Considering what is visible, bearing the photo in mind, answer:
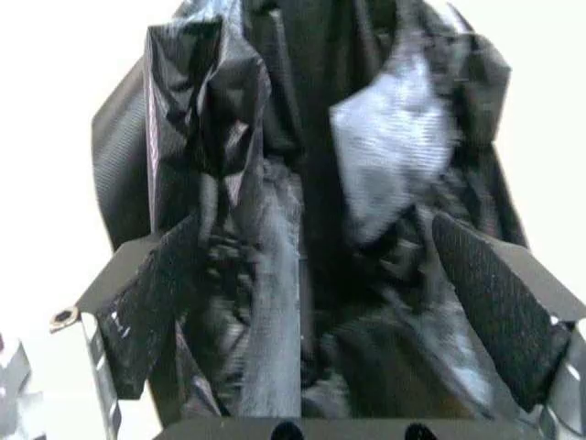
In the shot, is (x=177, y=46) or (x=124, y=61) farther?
(x=124, y=61)

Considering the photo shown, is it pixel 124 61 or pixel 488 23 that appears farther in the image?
pixel 488 23

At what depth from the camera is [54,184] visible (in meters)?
0.171

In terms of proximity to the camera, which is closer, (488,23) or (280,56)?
(280,56)

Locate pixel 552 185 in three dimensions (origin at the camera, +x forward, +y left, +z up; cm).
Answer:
(32.5, -29.2, 3.1)

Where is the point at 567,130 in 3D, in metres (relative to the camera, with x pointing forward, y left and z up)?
(0.311, -0.295, 0.073)

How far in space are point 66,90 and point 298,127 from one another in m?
0.127

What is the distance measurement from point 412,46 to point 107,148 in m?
0.165

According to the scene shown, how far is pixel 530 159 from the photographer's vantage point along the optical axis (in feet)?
1.001

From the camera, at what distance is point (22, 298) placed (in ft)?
0.590

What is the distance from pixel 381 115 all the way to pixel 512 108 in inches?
7.75

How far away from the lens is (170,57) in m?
0.117

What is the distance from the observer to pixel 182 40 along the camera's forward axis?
0.386 feet

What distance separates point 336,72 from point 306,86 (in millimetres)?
23

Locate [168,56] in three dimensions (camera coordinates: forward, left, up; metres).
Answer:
(0.117, 0.048, 0.049)

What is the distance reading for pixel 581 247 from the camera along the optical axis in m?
0.355

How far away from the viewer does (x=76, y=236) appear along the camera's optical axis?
0.181 metres

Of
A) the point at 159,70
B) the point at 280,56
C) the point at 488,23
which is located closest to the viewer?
the point at 159,70

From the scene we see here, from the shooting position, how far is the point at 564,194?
0.333m

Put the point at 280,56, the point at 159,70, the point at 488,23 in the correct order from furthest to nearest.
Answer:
the point at 488,23, the point at 280,56, the point at 159,70

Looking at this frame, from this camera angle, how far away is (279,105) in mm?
159

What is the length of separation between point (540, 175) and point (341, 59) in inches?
11.11

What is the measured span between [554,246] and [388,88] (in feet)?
1.051
